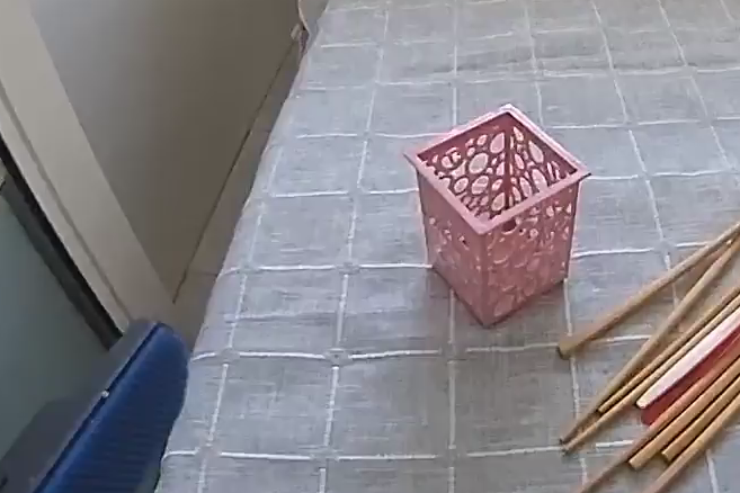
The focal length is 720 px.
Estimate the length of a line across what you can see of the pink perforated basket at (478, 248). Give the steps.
True size ≈ 11.7 cm
Opposite edges: (454, 130), (552, 286)
Size in the image = √((552 - 454)² + (286 - 130)²) = 184 px
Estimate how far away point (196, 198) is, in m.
0.911
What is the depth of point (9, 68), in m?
0.374
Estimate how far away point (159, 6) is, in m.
0.797
